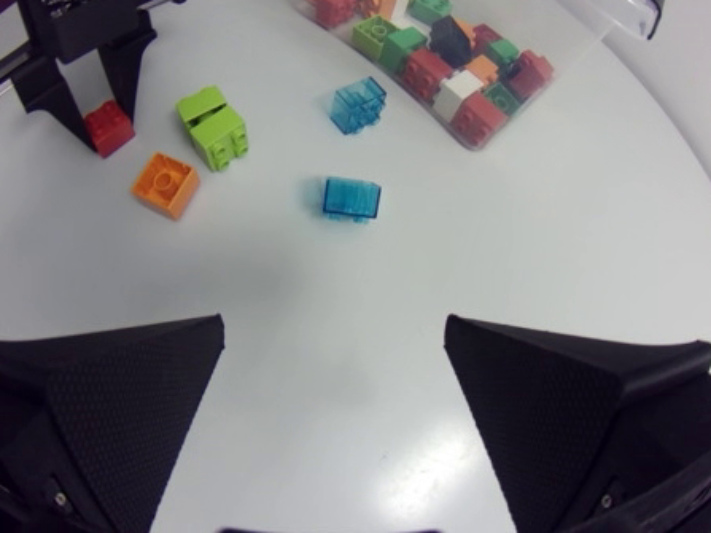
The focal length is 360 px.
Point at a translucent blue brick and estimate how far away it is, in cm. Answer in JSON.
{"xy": [358, 104], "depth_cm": 23.1}
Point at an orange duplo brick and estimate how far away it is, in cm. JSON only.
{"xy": [167, 183], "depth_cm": 21.7}
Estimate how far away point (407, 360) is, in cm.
20.6
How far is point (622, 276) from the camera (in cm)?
24.8
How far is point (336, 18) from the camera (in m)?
0.273
